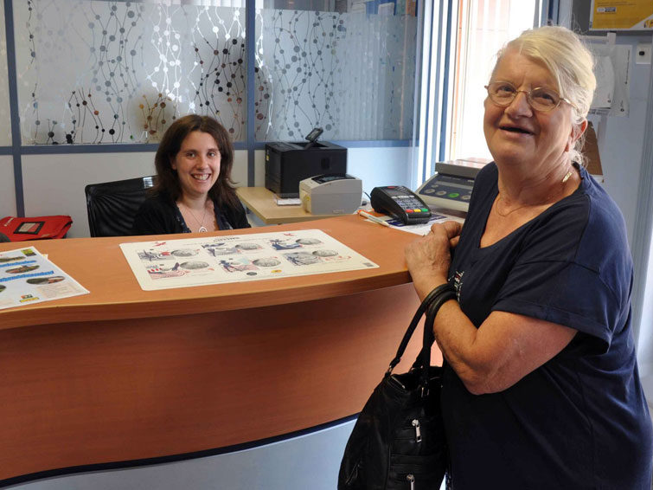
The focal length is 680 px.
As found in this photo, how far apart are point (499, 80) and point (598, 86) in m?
1.82

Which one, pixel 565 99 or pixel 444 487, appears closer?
pixel 565 99

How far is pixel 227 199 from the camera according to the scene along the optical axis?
2847 millimetres

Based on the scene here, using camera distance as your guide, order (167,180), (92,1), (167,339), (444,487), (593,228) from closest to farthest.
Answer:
(593,228) < (167,339) < (444,487) < (167,180) < (92,1)

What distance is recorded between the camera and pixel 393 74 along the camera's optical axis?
16.6 feet

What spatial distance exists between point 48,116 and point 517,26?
2.90 meters

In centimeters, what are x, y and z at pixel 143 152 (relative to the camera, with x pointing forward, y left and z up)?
(456, 122, 61)

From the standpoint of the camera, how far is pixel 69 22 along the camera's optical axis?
14.0 ft

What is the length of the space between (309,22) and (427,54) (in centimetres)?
86

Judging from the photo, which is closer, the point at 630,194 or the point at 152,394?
the point at 152,394

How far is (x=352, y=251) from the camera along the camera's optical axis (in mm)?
1808

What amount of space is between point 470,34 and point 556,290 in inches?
135

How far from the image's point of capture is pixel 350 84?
498 cm

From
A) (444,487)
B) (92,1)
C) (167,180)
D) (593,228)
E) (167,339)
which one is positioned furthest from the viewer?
(92,1)

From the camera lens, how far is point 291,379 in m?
1.77

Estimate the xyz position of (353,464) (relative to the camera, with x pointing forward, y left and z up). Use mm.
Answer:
(1388, -55, -447)

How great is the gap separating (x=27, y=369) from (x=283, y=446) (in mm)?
681

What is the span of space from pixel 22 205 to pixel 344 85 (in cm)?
233

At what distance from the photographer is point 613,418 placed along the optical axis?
48.4 inches

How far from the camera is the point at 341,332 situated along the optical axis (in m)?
1.81

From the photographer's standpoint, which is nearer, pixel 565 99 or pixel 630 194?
pixel 565 99

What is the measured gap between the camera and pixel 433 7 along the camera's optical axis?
4.66m

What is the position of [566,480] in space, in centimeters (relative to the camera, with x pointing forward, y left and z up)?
(124, -44, -43)
